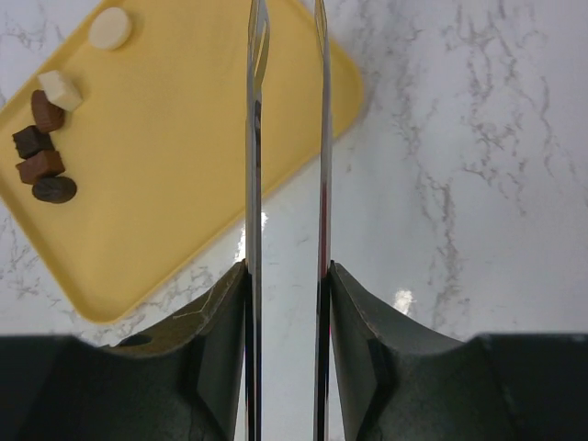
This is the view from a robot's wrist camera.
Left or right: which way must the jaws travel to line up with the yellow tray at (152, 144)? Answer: Left
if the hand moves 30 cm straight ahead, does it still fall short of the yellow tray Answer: No
